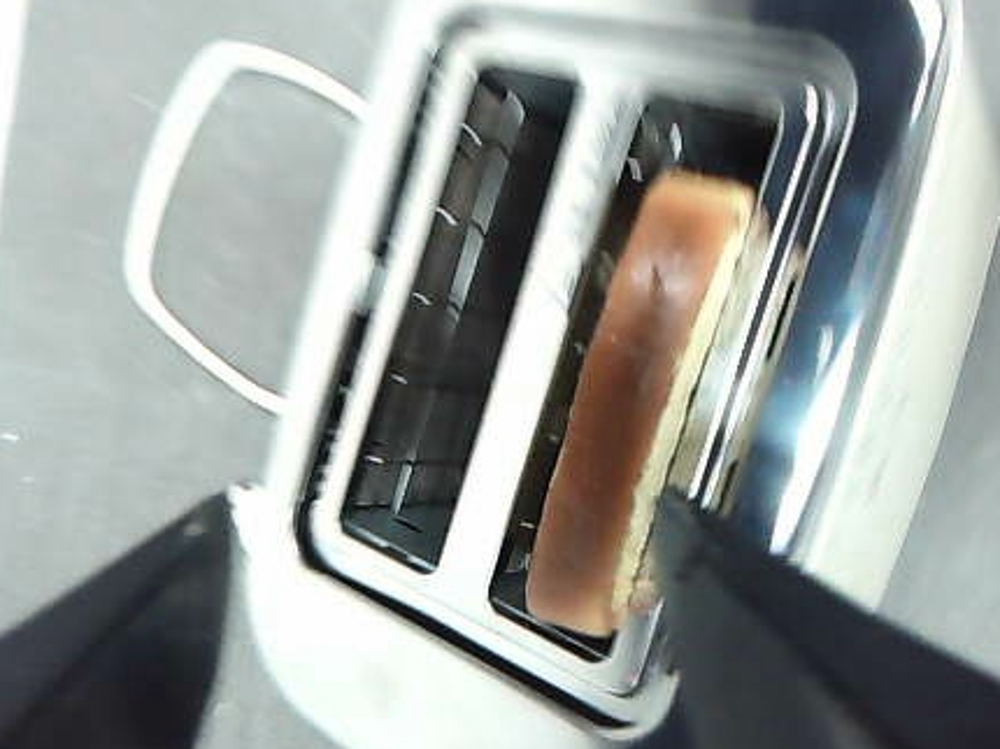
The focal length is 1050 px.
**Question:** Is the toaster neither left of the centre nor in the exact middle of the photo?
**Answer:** Yes

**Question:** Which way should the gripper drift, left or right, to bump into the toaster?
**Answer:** Right

